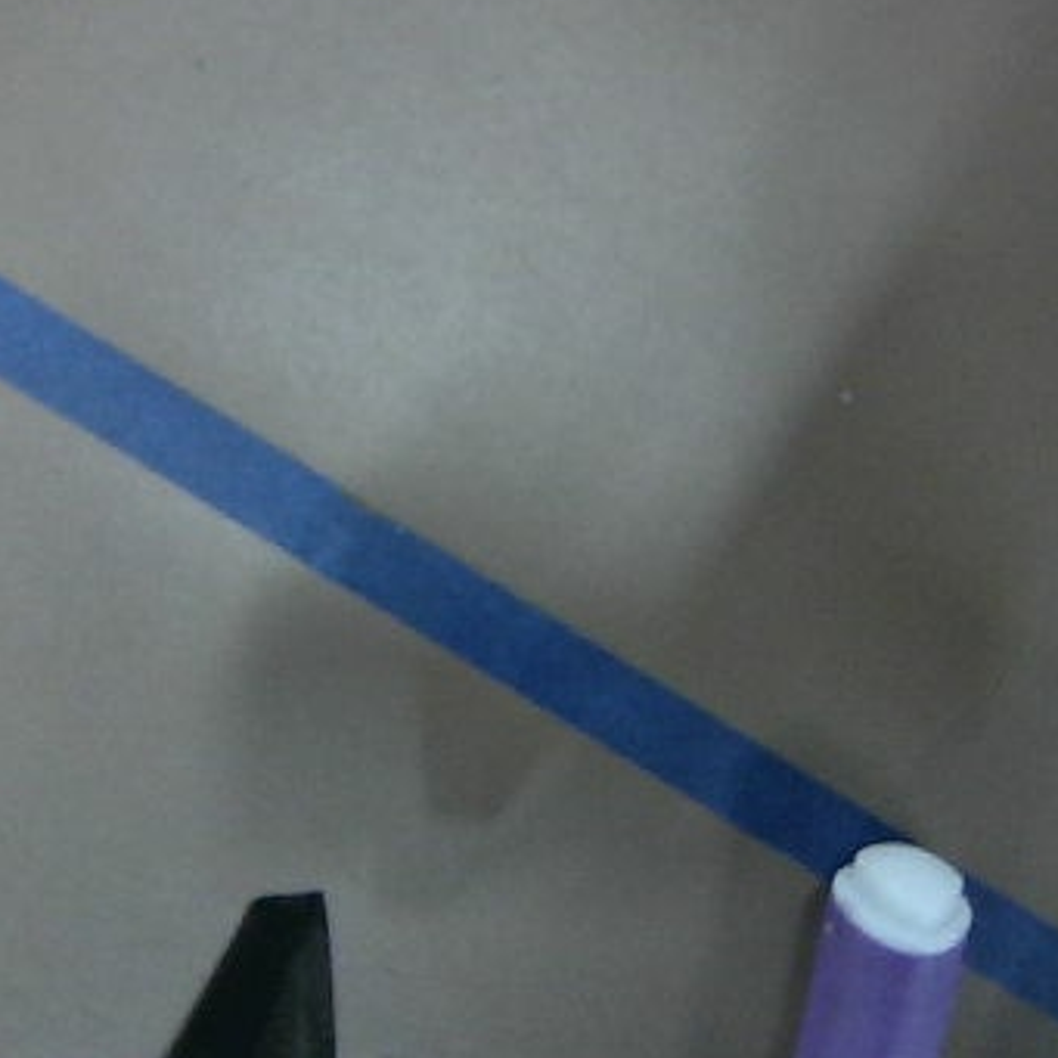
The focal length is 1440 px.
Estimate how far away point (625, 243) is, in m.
0.153
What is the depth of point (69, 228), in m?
0.155
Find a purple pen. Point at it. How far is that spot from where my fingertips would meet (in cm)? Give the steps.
Where the fingertips would meet: at (759, 918), depth ≈ 16.0 cm
Purple pen: at (898, 916), depth ≈ 15.6 cm
Ahead = object depth − fingertip depth = 15.6 − 16.0 = -0.4 cm
Right of the fingertips ≈ 1.5 cm
Down from the fingertips ≈ -0.2 cm
Total distance = √(ahead² + right² + down²) = √((-0.4)² + 1.5² + (-0.2)²) = 1.6 cm
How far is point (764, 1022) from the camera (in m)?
0.172
